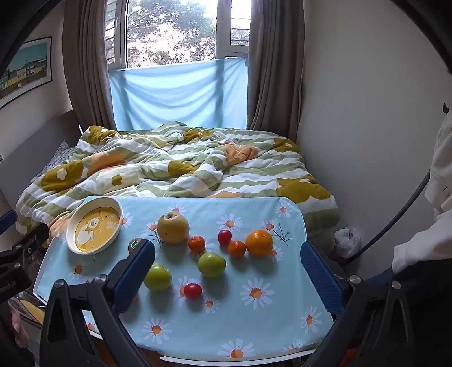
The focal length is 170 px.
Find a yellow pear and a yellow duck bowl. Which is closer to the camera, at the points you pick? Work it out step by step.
Yellow pear: pixel (173, 227), depth ~ 34.0 cm
Yellow duck bowl: pixel (94, 225), depth ~ 37.6 cm
Depths: 34.0 < 37.6
Closer: yellow pear
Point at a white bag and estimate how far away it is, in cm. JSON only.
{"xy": [346, 238], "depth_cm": 66.3}
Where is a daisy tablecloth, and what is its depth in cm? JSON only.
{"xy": [240, 324], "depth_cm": 24.1}
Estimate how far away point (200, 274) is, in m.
0.318
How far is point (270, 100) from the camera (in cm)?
125.0
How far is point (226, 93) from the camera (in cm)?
137.3
